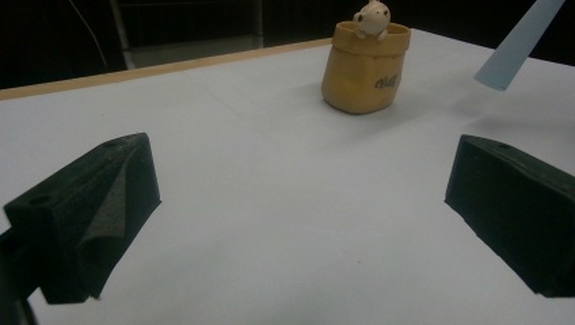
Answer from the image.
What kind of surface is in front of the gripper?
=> A plain white tabletop
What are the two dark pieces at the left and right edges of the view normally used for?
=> They are gripper jaws, used for grasping and holding objects.
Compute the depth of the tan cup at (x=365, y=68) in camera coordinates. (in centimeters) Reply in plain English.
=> Close to 27.5 centimeters.
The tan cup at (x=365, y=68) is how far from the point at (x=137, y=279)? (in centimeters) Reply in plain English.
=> About 24.5 centimeters apart.
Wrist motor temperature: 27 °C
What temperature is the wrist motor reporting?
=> The wrist motor is reporting 27 °C.
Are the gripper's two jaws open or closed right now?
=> The gripper's jaws are open, with a wide gap between them.
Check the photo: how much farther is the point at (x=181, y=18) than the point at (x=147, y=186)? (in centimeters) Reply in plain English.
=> It's 148.8 centimeters deeper.
